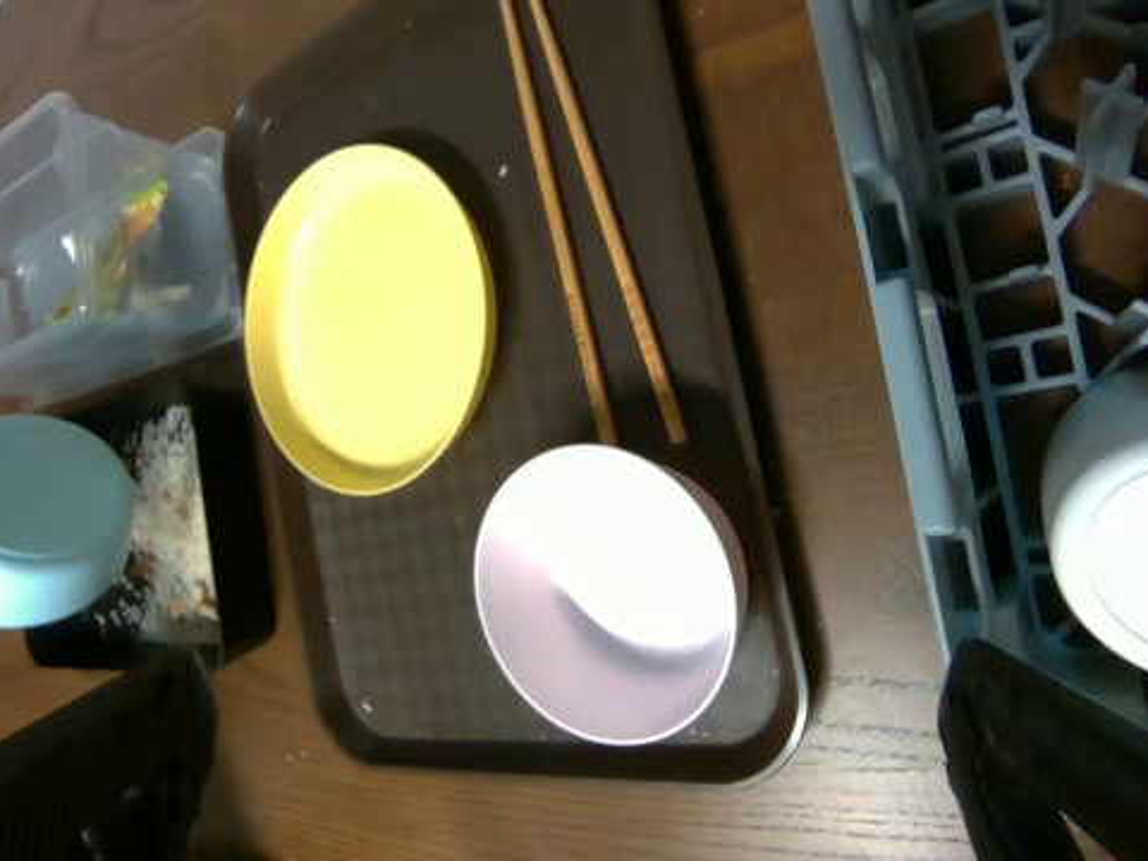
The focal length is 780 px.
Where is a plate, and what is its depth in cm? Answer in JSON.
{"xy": [369, 302], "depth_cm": 43.2}
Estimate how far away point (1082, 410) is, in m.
0.227
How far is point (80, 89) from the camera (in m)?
0.604
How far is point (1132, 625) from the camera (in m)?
0.172
